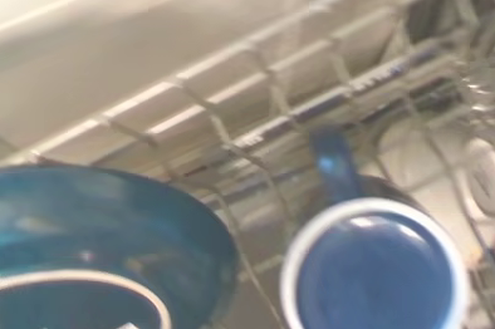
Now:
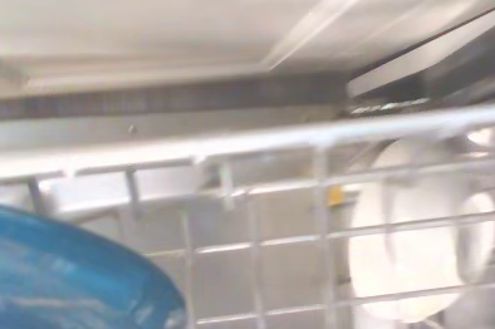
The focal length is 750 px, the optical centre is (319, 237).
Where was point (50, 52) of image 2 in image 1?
[101, 148]
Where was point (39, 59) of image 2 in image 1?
[95, 160]
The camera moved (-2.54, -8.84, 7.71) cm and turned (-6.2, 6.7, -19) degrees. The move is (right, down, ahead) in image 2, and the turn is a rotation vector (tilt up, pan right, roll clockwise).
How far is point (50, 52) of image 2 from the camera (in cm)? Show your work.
Same point in image 1: (101, 148)
Lens distortion: small
Corrected for the turn = (101, 148) rotated by (6.2, -6.7, 19) degrees = (55, -26)
Disparity in y = -26 - 52 = -78 px
Pixels from centre = -26 - 237 = -263 px
Depth = (focal length * move down - pixels from centre * move ahead) / disparity = (750 * (-8.84) - (-263) * 7.71) / (-78) = (-6630 - (-2027.73)) / (-78) = -4602.27 / (-78) = 59.0 cm
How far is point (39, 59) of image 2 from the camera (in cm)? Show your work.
Same point in image 1: (95, 160)
Lens distortion: small
Corrected for the turn = (95, 160) rotated by (6.2, -6.7, 19) degrees = (45, -16)
Disparity in y = -16 - 59 = -75 px
Pixels from centre = -16 - 237 = -253 px
Depth = (focal length * move down - pixels from centre * move ahead) / disparity = (750 * (-8.84) - (-253) * 7.71) / (-75) = (-6630 - (-1950.63)) / (-75) = -4679.37 / (-75) = 62.4 cm
